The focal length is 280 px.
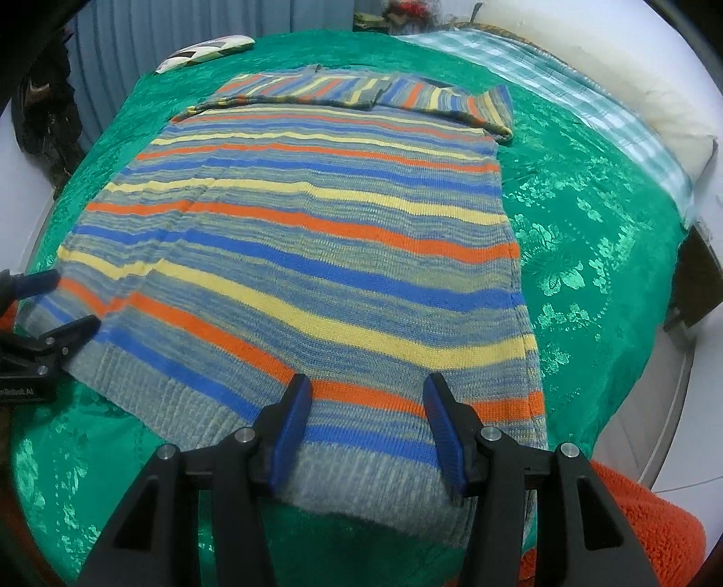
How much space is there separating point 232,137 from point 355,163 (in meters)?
0.130

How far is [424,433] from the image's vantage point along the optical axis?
9.3 centimetres

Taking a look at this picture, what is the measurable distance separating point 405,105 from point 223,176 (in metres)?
0.216

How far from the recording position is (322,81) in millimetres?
294

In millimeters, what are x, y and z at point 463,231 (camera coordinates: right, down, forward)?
(54, -42, 140)

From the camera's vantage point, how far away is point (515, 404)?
94 mm

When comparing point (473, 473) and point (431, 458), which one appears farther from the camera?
point (431, 458)

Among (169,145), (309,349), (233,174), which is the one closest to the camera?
(309,349)

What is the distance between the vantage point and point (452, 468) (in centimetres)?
7.2

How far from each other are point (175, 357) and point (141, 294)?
4.8 cm

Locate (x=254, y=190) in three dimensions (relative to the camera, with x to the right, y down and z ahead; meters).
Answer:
(-0.069, -0.076, 0.155)

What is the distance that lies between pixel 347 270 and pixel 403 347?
0.146 ft

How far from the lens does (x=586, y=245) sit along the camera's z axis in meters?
0.142

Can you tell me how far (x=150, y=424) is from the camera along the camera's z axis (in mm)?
86

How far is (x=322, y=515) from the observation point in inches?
3.00

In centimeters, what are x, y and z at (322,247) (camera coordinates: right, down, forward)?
(-2.0, -3.1, 13.4)

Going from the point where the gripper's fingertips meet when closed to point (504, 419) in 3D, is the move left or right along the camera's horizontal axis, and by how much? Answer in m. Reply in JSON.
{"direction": "right", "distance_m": 0.054}

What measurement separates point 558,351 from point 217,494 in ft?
0.457

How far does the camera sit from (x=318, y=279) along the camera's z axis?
125mm

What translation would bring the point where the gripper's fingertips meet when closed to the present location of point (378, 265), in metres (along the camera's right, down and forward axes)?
(0.006, -0.058, 0.001)

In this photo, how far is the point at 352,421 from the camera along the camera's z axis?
95 millimetres

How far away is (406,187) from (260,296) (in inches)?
4.28

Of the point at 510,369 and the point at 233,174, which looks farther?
the point at 233,174

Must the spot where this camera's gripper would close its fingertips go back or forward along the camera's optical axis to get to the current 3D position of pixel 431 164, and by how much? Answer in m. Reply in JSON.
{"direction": "forward", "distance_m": 0.047}

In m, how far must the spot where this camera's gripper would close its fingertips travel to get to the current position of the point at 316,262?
0.064

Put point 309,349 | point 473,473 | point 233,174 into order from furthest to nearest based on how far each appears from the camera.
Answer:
point 233,174 > point 309,349 > point 473,473
